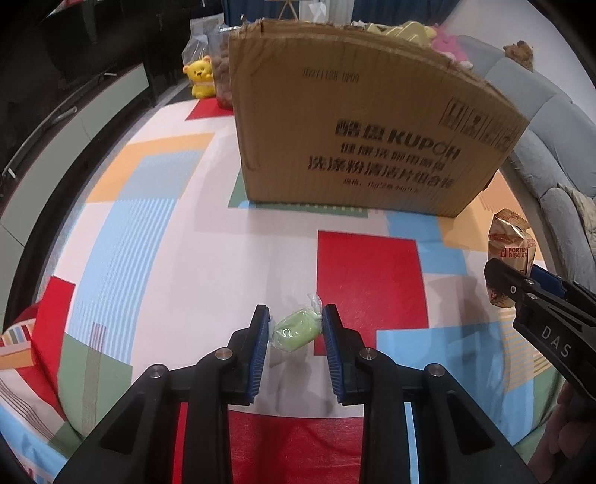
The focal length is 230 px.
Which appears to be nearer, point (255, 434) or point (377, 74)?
point (377, 74)

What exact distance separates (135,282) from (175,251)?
0.162 ft

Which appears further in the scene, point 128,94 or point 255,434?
point 128,94

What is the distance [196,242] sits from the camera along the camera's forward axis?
191mm

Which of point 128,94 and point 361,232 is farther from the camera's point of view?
point 128,94

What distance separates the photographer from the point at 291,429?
0.124m

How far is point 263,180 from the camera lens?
18.2 cm

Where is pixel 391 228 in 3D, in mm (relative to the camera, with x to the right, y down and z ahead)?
(92, -24, 206)

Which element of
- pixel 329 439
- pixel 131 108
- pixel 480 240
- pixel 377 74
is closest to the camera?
pixel 377 74

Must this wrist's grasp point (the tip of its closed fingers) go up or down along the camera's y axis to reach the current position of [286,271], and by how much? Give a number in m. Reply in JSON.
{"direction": "up", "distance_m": 0.020}

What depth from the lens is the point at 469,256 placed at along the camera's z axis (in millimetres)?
196

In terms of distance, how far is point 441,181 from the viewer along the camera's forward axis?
16.8cm

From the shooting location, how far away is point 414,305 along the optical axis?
0.557ft

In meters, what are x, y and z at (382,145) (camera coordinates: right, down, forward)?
(0.062, -0.077, 0.143)

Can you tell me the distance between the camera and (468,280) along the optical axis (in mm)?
182

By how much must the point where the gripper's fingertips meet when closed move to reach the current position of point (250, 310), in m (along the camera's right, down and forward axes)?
(-0.034, 0.008, 0.035)

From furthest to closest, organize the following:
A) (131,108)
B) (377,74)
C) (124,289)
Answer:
(131,108)
(124,289)
(377,74)

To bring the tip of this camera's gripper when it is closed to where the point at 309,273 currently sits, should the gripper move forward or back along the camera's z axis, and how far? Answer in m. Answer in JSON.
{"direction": "forward", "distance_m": 0.051}

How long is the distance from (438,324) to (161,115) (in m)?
0.516

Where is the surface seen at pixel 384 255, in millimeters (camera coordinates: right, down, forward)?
(78, 2, 191)

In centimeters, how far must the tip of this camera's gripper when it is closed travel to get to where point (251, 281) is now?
5.8

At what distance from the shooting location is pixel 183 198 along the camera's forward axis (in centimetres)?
21.6

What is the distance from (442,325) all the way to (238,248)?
0.190 meters

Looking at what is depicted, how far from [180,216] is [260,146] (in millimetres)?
111

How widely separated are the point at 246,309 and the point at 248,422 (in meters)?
0.085

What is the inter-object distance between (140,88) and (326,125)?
1.676 m

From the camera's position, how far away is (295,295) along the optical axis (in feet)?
0.566
